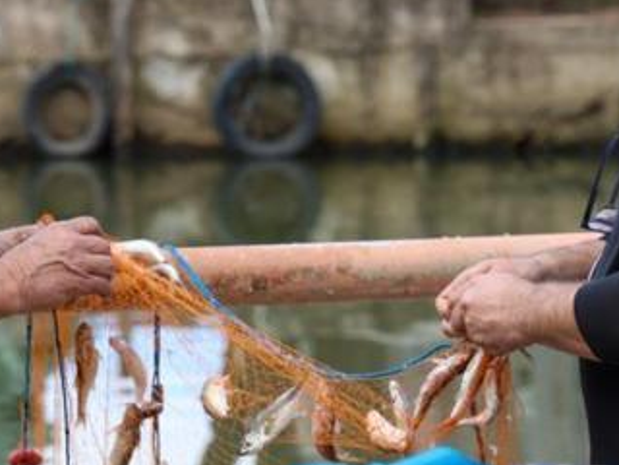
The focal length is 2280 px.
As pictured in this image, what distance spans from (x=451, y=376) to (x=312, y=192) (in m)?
11.4

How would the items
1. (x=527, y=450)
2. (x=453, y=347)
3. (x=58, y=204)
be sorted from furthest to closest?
1. (x=58, y=204)
2. (x=527, y=450)
3. (x=453, y=347)

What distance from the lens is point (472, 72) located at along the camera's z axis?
16271 mm

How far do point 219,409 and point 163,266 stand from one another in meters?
0.31

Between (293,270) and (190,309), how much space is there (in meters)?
0.26

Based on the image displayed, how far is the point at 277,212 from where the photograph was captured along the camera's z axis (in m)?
14.8

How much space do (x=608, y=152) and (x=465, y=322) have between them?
0.34 metres

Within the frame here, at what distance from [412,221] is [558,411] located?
19.5 ft

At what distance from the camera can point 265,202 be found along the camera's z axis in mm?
15131

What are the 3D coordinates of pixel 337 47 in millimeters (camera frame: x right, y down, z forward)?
(199, -1310, 16126)

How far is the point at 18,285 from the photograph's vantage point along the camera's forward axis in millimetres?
3557

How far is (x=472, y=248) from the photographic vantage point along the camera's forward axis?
13.6ft

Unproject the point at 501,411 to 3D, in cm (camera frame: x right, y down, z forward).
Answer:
(35, 32, 413)

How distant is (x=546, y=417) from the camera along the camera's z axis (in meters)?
8.33

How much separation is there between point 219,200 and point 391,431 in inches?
439

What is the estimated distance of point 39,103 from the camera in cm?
1632

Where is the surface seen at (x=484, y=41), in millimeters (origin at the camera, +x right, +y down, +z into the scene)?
(1240, -1351, 16143)

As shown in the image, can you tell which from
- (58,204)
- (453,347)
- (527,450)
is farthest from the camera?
(58,204)

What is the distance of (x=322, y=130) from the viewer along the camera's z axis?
53.6 ft

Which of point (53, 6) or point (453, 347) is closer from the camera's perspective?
point (453, 347)

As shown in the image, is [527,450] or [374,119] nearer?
[527,450]

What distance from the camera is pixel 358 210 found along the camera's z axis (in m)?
14.8

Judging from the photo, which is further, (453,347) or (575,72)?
(575,72)
